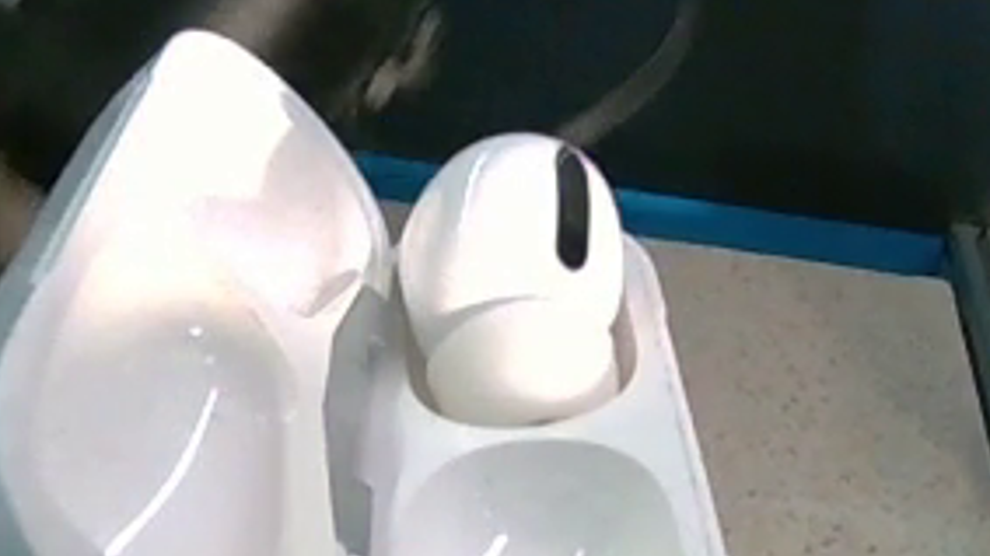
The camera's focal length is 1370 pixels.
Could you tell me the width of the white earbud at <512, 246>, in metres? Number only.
0.014
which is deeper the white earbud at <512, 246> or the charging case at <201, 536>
white earbud
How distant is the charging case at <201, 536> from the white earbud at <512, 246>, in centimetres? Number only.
2.9
